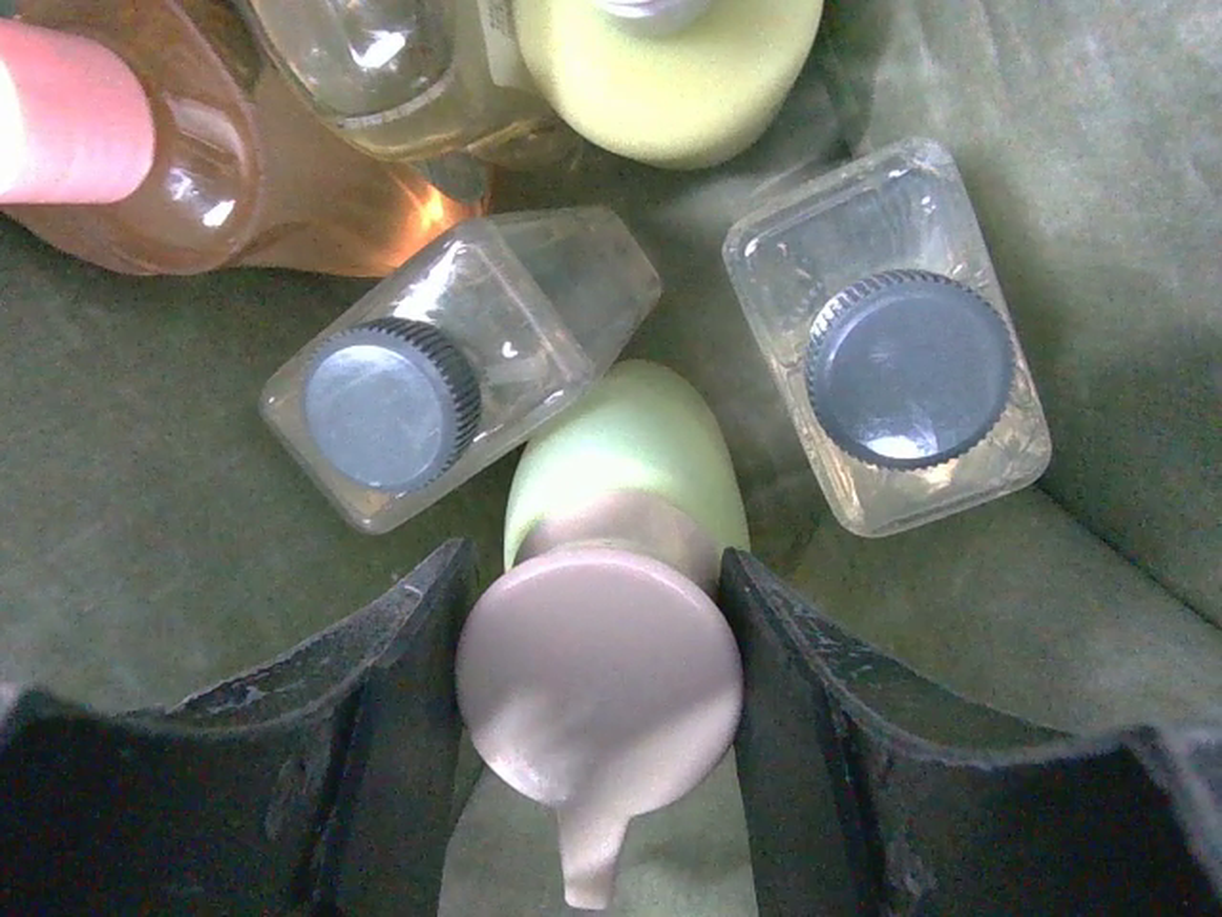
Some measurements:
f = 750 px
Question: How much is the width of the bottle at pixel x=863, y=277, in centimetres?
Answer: 4.4 centimetres

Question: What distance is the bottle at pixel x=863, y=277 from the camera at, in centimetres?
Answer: 14.3 centimetres

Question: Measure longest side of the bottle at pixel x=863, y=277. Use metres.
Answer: 0.073 metres

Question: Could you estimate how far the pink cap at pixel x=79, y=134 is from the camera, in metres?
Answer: 0.133 metres

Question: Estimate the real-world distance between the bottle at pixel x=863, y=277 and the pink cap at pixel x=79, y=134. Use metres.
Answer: 0.146 metres

